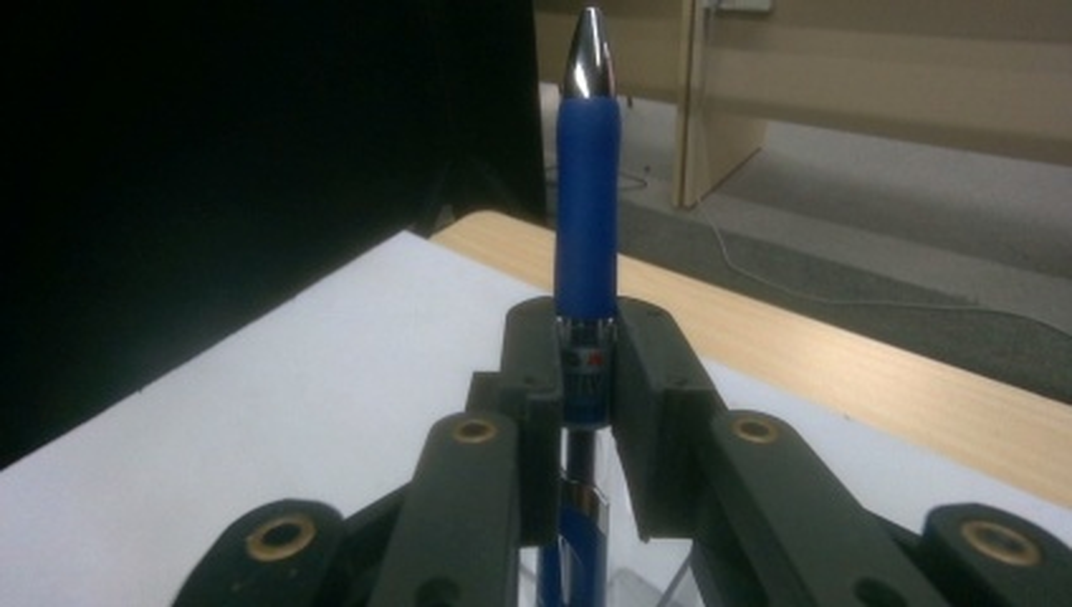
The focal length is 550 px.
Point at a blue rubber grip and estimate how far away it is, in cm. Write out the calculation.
Location: (590, 120)
Edges: (585, 317), (589, 100)
Span in the image = √((589 - 585)² + (317 - 100)²) = 217 px
Physical span ≈ 3.3 cm
Depth = focal length × physical span / span in the image = 550 × 3.3 / 217 = 8.4 cm
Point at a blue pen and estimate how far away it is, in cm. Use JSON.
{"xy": [582, 340], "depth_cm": 8.6}
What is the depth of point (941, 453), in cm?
30.8
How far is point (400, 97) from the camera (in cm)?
107.6
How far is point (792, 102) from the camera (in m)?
1.441
